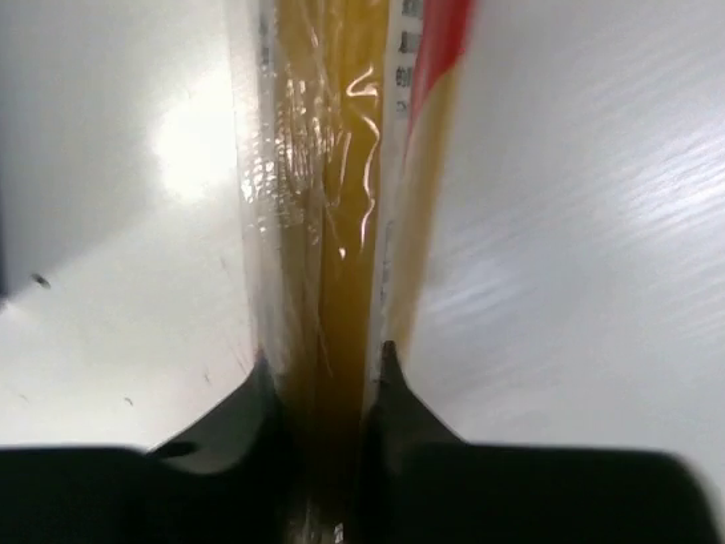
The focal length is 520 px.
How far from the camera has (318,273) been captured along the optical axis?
4.31 inches

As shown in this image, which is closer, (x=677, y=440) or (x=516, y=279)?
(x=516, y=279)

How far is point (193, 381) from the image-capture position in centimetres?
17.7

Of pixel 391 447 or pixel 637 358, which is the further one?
pixel 637 358

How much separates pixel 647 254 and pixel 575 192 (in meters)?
0.03

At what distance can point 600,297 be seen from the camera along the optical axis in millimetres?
161

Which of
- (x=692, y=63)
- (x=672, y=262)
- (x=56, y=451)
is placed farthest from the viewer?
(x=672, y=262)

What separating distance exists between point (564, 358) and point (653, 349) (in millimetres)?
28

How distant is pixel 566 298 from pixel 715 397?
0.07m

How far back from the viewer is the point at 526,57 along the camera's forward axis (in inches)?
5.30

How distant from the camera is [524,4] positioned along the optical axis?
0.13m

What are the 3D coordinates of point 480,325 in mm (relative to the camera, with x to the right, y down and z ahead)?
(37, 17, 165)

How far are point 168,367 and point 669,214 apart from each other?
16.4cm

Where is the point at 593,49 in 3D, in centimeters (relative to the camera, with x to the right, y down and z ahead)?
(5.9, -5.6, 13.3)

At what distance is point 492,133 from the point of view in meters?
0.14

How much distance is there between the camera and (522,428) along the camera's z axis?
0.18 metres

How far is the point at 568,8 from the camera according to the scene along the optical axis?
13.0cm

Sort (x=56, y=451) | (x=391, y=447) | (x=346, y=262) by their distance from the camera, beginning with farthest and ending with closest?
(x=346, y=262) > (x=391, y=447) > (x=56, y=451)

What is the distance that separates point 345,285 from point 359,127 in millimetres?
33

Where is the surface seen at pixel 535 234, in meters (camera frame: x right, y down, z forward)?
(0.051, -0.011, 0.153)

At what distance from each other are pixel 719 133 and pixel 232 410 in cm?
14.2

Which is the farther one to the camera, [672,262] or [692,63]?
[672,262]

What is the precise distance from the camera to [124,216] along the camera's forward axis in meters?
0.15
